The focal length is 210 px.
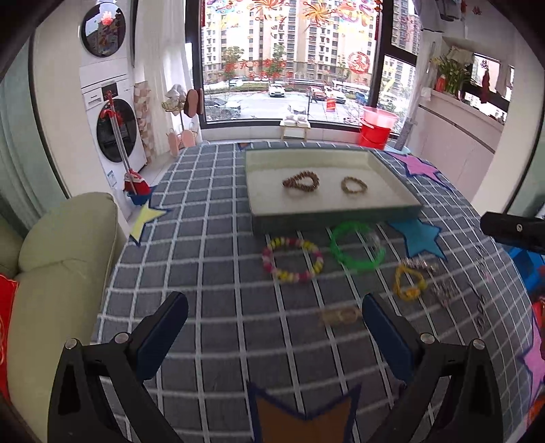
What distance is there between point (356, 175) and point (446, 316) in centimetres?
31.6

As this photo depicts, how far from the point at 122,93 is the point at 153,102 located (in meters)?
0.346

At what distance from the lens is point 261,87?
5.460 feet

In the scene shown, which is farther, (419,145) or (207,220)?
(419,145)

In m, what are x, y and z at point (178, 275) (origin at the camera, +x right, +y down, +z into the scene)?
(-0.113, 0.050, 0.227)

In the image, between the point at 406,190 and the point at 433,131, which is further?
the point at 433,131

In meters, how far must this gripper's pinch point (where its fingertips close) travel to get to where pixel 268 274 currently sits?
0.104

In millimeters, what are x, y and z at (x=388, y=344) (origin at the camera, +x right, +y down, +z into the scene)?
(49, 48, 72)

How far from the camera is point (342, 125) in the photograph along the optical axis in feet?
6.114

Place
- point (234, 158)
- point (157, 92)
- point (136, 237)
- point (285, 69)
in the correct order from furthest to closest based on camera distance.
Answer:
point (285, 69)
point (157, 92)
point (234, 158)
point (136, 237)

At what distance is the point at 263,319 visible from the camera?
0.643ft

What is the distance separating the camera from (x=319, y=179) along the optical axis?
375 millimetres

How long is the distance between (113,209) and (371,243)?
23.88 inches

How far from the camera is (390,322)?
0.075 m

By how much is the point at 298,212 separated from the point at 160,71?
6.404 feet

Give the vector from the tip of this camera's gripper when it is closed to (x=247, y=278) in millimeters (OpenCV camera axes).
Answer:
(-30, 16, 98)

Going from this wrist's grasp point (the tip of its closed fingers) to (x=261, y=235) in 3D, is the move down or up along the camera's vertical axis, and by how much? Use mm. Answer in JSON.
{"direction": "up", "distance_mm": 31}

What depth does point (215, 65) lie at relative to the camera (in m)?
1.447

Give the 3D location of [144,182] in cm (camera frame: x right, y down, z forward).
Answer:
(-78.1, -30.2, 106.5)

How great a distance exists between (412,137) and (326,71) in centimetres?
111.6

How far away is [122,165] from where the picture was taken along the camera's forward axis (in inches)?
47.17

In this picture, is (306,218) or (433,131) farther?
(433,131)

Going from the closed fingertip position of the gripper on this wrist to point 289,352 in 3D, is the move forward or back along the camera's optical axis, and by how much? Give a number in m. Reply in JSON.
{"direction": "forward", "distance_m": 0.041}

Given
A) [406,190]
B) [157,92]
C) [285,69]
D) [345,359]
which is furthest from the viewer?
[285,69]

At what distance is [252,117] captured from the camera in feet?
6.170

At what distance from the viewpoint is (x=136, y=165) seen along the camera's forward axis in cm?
140.3

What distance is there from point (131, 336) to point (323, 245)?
23.9cm
